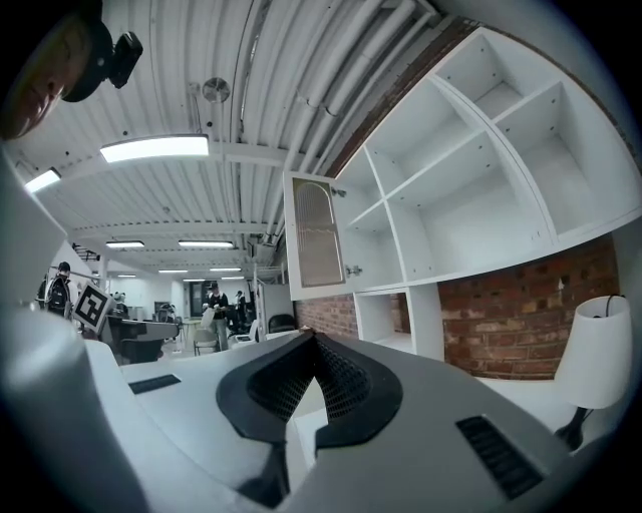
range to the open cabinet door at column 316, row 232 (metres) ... 0.696
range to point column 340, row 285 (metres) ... 0.670
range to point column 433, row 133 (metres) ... 0.480
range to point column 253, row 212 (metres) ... 2.752
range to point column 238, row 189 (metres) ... 2.110
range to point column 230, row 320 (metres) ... 4.115
